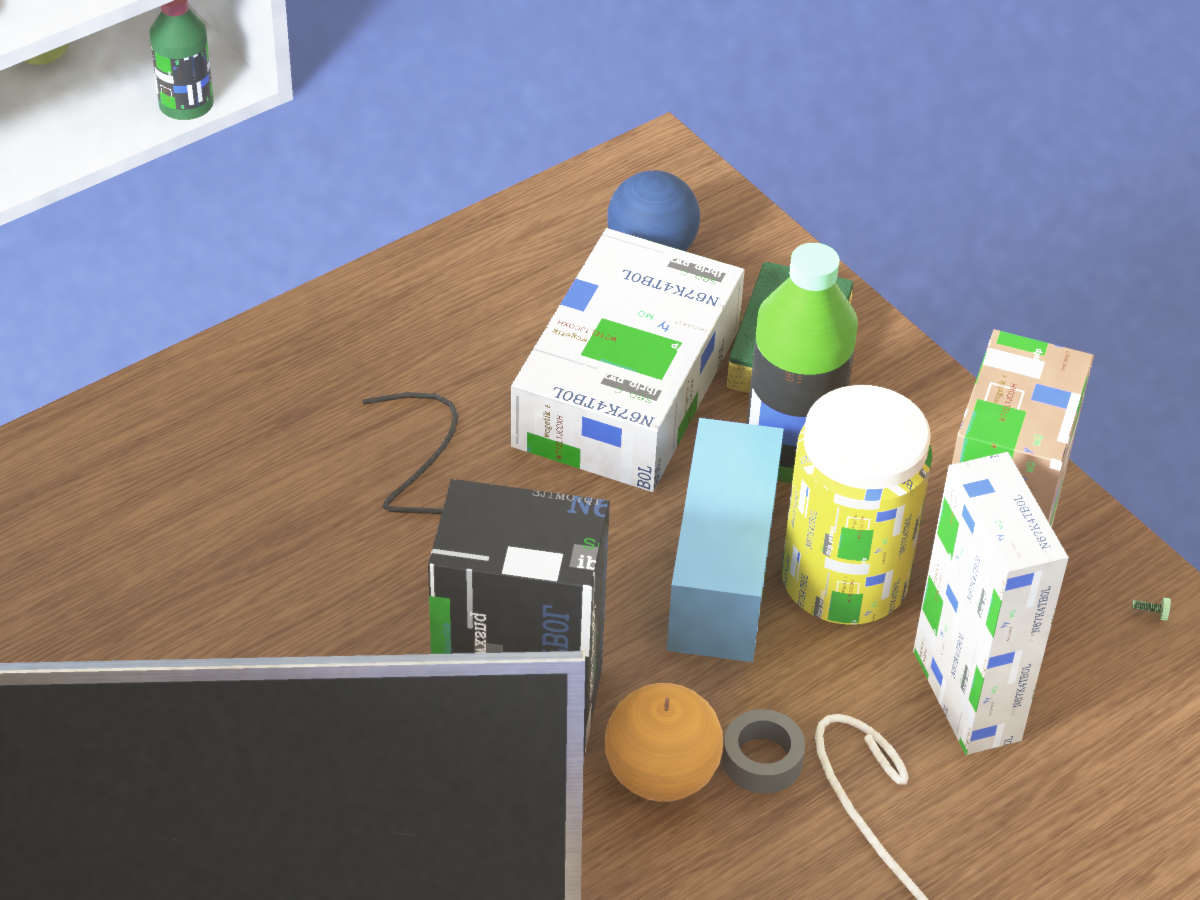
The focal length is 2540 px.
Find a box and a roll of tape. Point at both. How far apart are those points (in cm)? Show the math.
Box: pixel (988, 601), depth ~ 145.8 cm
Roll of tape: pixel (761, 772), depth ~ 151.3 cm
Difference in the image plane ~ 16.5 cm
Depth difference = 151.3 - 145.8 = 5.5 cm
Straight-line distance = sqrt(difference in the image plane**2 + depth difference**2) = sqrt(16.5**2 + 5.5**2) = 17.4 cm
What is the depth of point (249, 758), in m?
1.342
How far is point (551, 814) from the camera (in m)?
1.377
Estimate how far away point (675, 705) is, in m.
1.488
